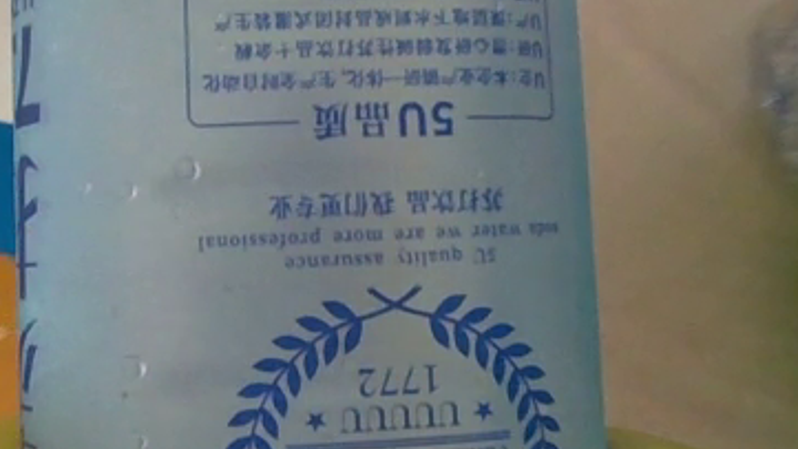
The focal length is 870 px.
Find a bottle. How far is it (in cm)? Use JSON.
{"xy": [312, 421], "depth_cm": 6.6}
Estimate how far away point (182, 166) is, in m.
0.07
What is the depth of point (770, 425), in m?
0.28
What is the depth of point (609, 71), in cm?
25.4
